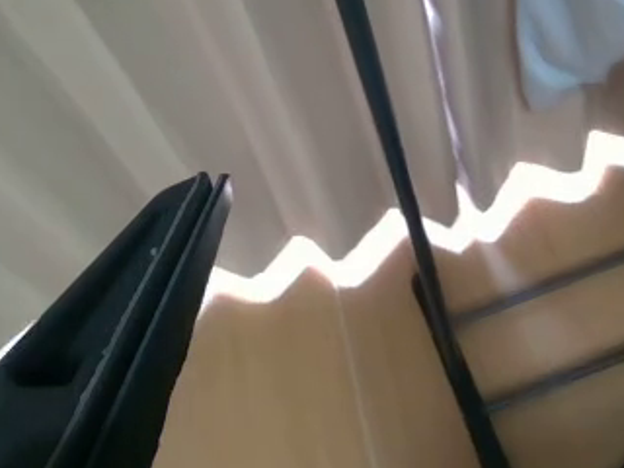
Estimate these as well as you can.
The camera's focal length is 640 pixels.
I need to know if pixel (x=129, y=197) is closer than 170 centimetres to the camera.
Yes

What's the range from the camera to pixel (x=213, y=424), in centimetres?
Around 103.7 centimetres

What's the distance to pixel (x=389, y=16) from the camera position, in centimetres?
Around 69.4 centimetres

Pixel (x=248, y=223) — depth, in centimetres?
Around 95.9 centimetres

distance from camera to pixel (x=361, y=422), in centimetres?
Around 95.8 centimetres

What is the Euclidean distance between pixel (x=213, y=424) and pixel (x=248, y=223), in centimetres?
Around 33.1 centimetres

